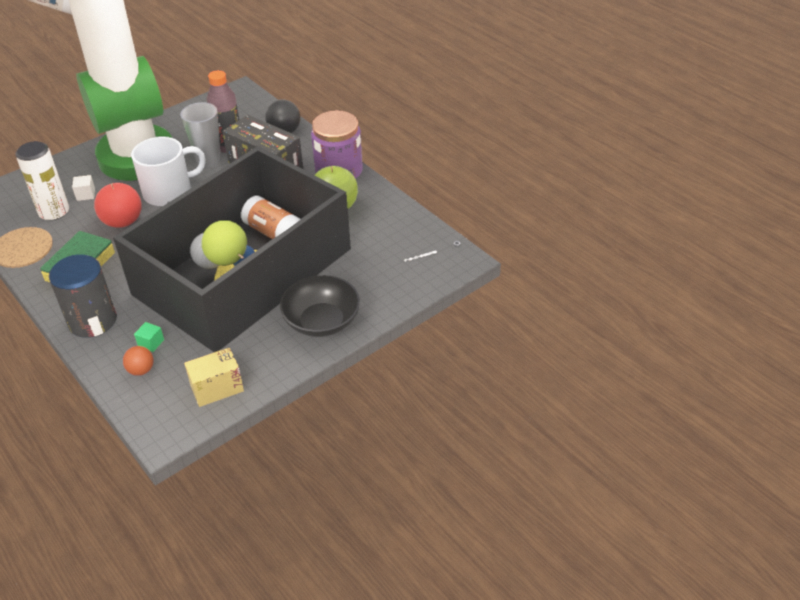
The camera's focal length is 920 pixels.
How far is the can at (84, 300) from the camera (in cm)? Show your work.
Physical size ~ 12.5 cm
Edge pixels: (68, 256), (97, 335)
Size in pixels = sqrt((97 - 68)**2 + (335 - 256)**2) = 84 px
Depth = focal length * physical size / size in pixels = 920 * 12.5 / 84 = 136.9 cm
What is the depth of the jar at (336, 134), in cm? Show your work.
Physical size ~ 9.7 cm
Edge pixels: (336, 111), (336, 165)
Size in pixels = 165 - 111 = 54 px
Depth = focal length * physical size / size in pixels = 920 * 9.7 / 54 = 165.3 cm
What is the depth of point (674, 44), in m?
3.66
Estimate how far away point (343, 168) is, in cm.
157.2
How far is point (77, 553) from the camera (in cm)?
209.1
